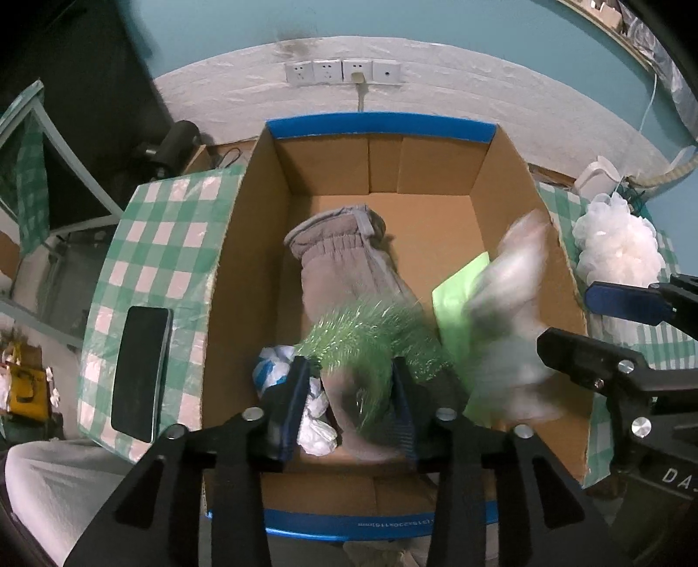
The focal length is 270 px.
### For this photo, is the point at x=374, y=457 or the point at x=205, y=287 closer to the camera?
Should be the point at x=374, y=457.

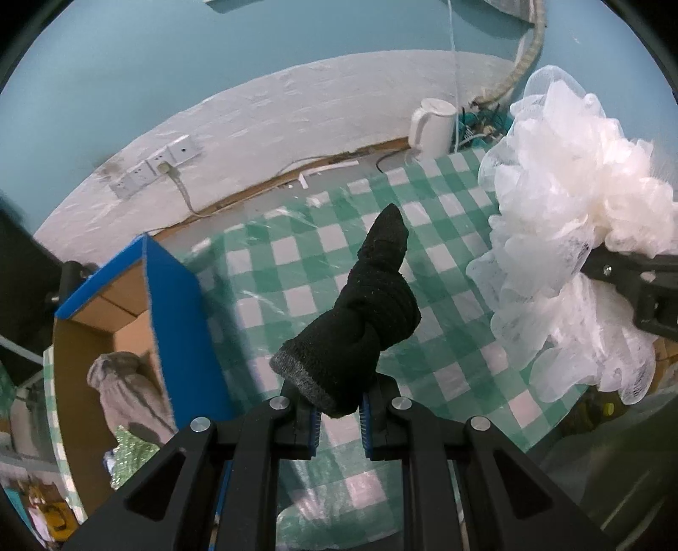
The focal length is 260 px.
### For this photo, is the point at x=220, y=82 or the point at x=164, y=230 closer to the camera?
Should be the point at x=220, y=82.

